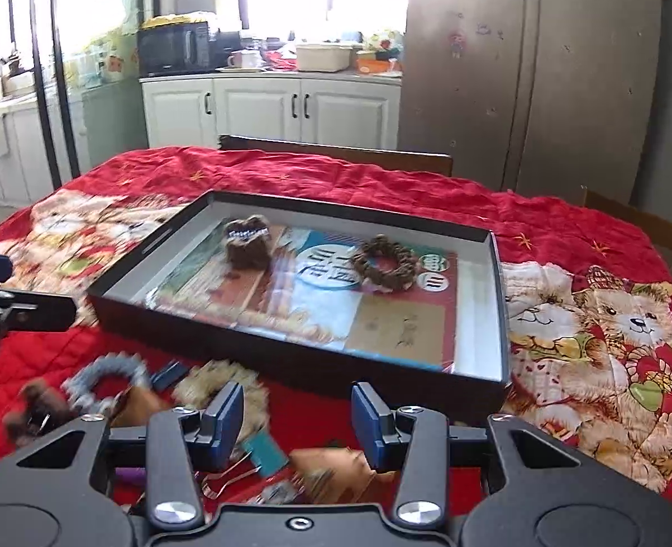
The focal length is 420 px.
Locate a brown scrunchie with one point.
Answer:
[384,264]

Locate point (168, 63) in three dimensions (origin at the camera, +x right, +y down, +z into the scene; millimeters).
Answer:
(-830, -1090, 1817)

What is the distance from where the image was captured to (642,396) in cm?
26.6

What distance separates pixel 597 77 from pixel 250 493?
1502 millimetres

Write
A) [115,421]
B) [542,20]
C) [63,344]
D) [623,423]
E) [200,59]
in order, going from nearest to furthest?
[115,421]
[623,423]
[63,344]
[542,20]
[200,59]

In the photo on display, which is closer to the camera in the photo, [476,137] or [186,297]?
[186,297]

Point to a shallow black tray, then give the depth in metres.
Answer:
(302,355), 0.257 metres

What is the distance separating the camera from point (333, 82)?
1690 millimetres

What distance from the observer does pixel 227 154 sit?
26.65 inches

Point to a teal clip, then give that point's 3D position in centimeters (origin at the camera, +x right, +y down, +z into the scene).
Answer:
(268, 453), at (-3.7, 10.4, 22.2)

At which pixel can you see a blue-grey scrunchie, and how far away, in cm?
[106,380], 26.6 cm

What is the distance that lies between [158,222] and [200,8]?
2.152 m

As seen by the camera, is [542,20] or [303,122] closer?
[542,20]

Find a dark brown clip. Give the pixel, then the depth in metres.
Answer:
(34, 419), 0.192 metres

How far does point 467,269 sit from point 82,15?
221.0 centimetres

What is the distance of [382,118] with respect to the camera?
1.716 m

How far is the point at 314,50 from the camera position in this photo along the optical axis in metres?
1.715

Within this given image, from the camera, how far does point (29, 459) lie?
5.8 cm

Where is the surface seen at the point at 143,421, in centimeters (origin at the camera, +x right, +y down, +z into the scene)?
(-10.7, 8.3, 20.5)

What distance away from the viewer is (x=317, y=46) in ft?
5.588

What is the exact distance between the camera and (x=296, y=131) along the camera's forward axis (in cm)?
184.5

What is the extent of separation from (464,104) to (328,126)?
2.317 feet
